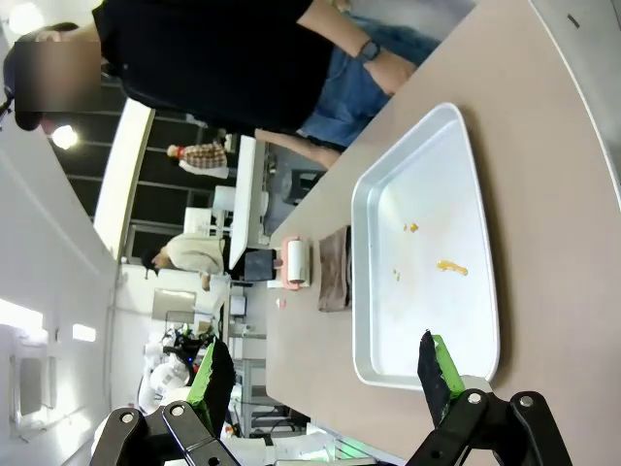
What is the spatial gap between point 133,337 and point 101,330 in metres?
0.584

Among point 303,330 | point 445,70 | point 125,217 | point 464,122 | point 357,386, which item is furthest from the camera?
point 125,217

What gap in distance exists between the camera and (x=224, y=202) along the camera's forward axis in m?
5.123

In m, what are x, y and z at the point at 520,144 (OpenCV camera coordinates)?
(0.222, -0.101, 0.321)

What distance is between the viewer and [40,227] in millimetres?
2510

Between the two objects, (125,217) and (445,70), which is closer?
(445,70)

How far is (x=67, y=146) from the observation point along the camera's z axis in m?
3.926

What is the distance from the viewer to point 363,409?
568 mm

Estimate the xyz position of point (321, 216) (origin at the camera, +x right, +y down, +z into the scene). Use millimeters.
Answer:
(27, -56, 870)

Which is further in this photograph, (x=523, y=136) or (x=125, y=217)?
(x=125, y=217)

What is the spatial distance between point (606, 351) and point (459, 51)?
0.414 metres

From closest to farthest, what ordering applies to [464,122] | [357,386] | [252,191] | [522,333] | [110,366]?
1. [522,333]
2. [464,122]
3. [357,386]
4. [252,191]
5. [110,366]

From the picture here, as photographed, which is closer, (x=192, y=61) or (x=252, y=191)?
(x=192, y=61)

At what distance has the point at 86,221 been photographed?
12.354ft

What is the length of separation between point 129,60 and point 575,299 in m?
0.859

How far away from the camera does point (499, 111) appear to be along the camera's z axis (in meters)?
0.351

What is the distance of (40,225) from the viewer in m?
2.509

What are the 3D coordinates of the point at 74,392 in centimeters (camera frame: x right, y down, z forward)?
(-271.3, 175.3, 315.3)

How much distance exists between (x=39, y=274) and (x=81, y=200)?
9.328 ft

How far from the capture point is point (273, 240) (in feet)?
4.396

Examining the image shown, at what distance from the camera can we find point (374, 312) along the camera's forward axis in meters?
0.571

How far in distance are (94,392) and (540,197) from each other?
5170 millimetres

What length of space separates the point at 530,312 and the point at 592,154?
0.159m
